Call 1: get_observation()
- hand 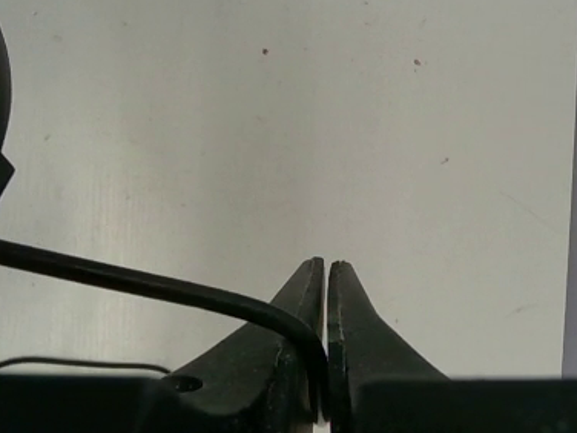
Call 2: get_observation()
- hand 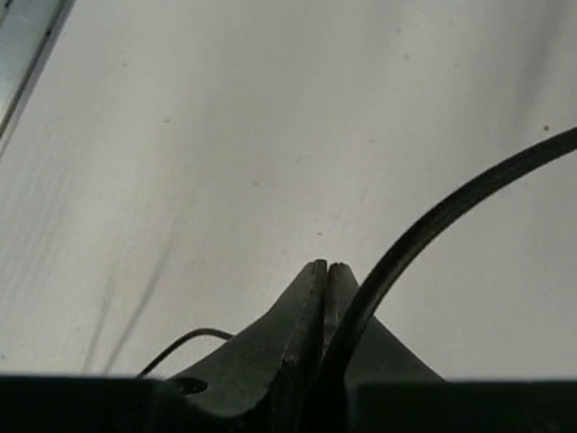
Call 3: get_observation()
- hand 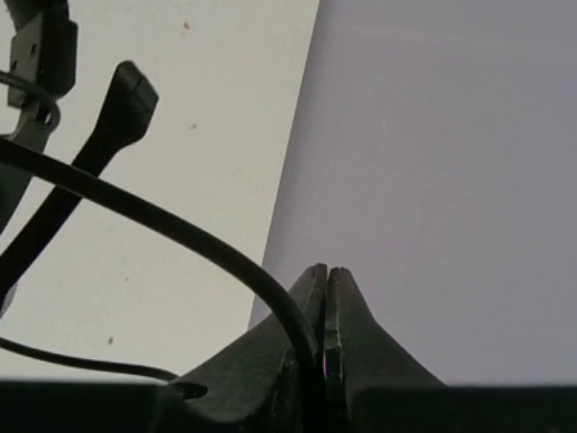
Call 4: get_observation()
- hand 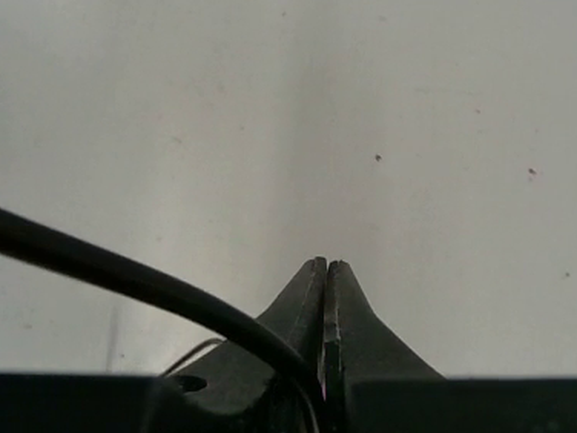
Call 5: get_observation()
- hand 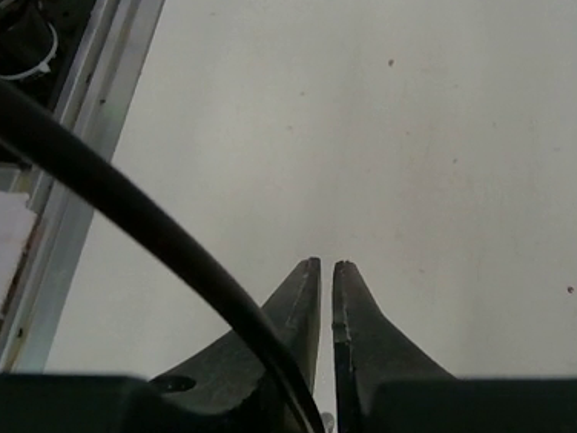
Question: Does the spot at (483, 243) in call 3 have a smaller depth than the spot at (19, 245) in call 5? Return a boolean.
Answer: False

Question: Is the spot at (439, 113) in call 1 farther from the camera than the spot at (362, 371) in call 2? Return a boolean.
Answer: True

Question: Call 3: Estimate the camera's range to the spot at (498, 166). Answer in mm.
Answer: 607 mm

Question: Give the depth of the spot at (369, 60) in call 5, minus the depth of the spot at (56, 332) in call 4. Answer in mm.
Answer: 131 mm

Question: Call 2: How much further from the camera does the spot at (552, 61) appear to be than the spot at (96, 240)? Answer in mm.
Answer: 128 mm

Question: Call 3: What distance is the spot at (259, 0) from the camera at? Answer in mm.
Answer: 616 mm

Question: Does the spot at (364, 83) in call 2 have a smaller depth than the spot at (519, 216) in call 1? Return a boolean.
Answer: True

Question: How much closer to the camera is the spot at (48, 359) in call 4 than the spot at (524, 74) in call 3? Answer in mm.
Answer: 229 mm

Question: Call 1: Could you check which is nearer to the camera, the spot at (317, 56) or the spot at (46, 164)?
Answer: The spot at (46, 164)

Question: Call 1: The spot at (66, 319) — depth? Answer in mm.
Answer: 423 mm

